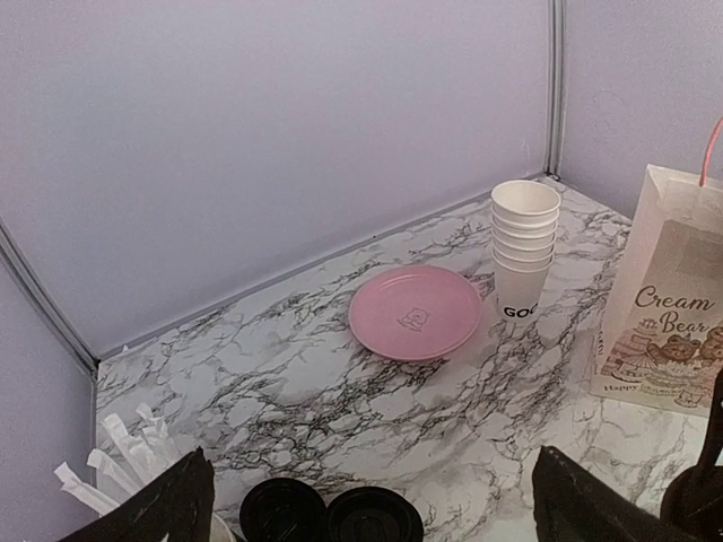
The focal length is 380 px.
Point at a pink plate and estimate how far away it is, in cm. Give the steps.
Position in the image: (412, 313)
Endpoints: (349, 313), (480, 313)
Size in pixels = 480 − 349 = 131 px
Actual size ≈ 19.7 cm
Depth = focal length × actual size ÷ size in pixels = 380 × 19.7 ÷ 131 = 57.1 cm
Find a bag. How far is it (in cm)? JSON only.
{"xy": [659, 356], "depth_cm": 33.1}
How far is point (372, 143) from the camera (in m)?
0.685
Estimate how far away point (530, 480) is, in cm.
35.8
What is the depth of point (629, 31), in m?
0.555
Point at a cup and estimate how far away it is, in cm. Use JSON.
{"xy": [540, 200], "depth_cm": 45.1}
